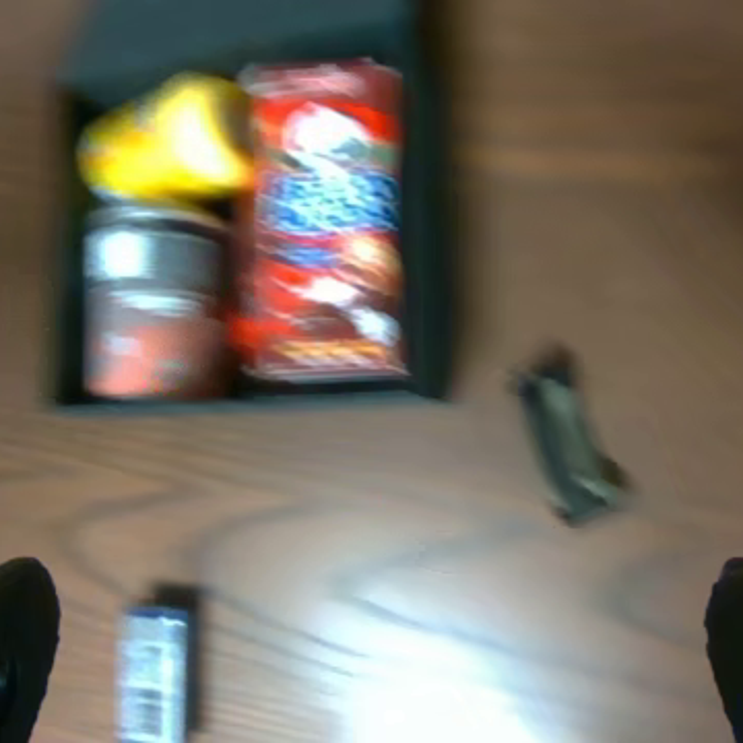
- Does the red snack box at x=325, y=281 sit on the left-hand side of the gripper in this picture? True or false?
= True.
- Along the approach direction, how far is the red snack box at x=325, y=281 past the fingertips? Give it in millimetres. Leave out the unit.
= 208
